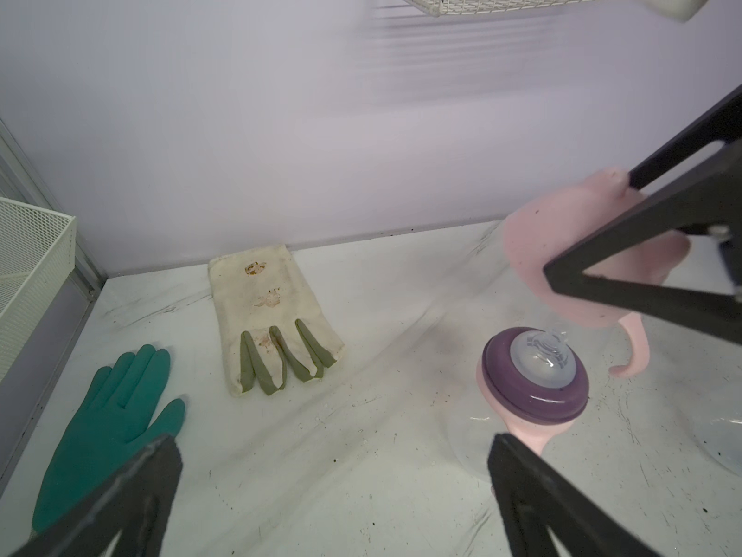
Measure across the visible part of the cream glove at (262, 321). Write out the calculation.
True size ~ 13.9 cm
Edge pixels: (219, 331), (320, 308)
Apparent size = sqrt((320 - 219)**2 + (331 - 308)**2) = 104 px
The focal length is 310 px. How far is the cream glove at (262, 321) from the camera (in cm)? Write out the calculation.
Depth = focal length * true size / apparent size = 310 * 13.9 / 104 = 41.4 cm
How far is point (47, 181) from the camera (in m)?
0.441
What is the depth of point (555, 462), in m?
0.305
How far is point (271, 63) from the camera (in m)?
0.396
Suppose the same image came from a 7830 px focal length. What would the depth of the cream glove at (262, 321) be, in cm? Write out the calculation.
Depth = focal length * true size / apparent size = 7830 * 13.9 / 104 = 1046.5 cm
